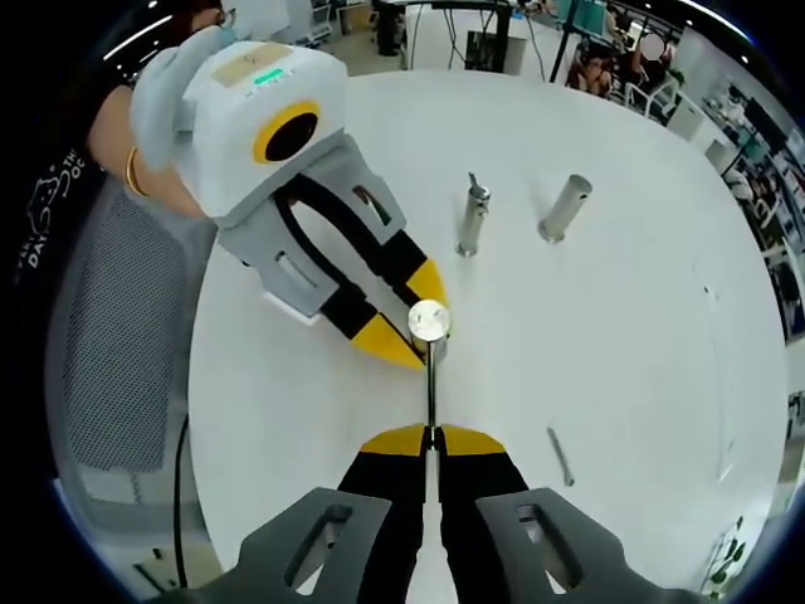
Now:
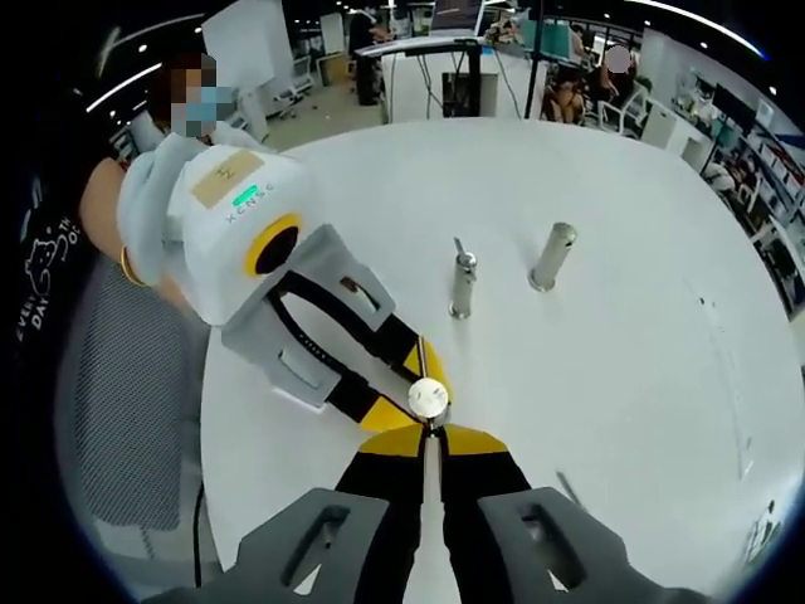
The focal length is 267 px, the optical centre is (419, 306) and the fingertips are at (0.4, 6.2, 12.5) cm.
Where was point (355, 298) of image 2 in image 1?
[365, 210]
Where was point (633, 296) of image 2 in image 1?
[641, 265]
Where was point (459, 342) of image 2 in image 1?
[463, 277]
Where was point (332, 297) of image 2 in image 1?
[342, 204]
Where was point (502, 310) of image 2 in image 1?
[509, 252]
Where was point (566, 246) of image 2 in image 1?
[581, 198]
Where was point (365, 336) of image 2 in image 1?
[371, 248]
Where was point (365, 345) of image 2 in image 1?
[368, 262]
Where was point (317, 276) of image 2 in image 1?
[329, 181]
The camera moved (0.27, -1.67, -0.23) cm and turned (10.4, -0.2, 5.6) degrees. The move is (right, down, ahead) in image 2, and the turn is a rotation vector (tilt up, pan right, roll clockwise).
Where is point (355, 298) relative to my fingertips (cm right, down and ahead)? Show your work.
Same point in image 1: (365, 210)
Lens distortion: too large to triangulate
Depth: about 14.1 cm
Right of the camera = (x - centre x) * depth / focal length = (355 - 419) * 14.1 / 267 = -3.4 cm
Down from the camera = (y - centre y) * depth / focal length = (298 - 306) * 14.1 / 267 = -0.4 cm
From the fingertips = (right, down, depth) - fingertips = (-3.4, -0.4, 14.1) - (0.4, 6.2, 12.5) = (-3.8, -6.6, 1.6) cm
Between the fingers? no
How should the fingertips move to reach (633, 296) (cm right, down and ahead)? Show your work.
Same point in image 1: (641, 265)
Lens distortion: too large to triangulate
Depth: about 20.7 cm
Right of the camera: about 21.7 cm
Down from the camera: about -1.1 cm
From the fingertips = (right, down, depth) - fingertips = (21.7, -1.1, 20.7) - (0.4, 6.2, 12.5) = (21.3, -7.3, 8.2) cm
Between the fingers? no
